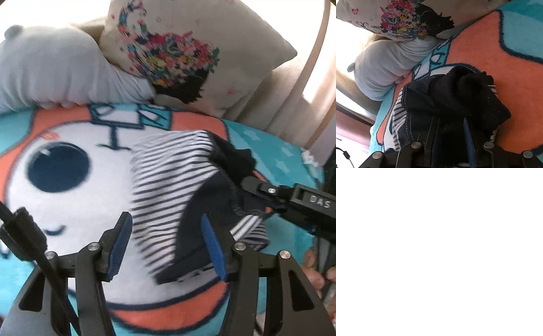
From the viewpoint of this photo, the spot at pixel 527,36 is 0.14 m away.
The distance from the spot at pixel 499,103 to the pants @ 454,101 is 0.04 m.
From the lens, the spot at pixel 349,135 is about 1.35 m away.
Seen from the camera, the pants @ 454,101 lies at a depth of 0.12 m.
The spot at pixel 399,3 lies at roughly 0.20 m from the camera.
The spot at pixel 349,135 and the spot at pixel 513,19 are 1.96 m apart.
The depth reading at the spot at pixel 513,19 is 0.17 m.
